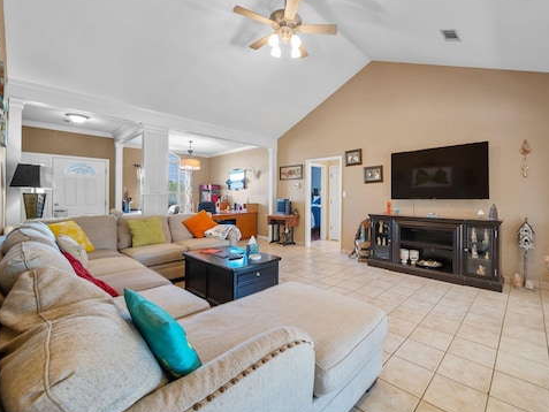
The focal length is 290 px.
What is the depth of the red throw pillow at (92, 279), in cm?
181.9
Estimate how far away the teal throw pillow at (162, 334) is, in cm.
83.6
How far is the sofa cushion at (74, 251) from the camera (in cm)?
230.9
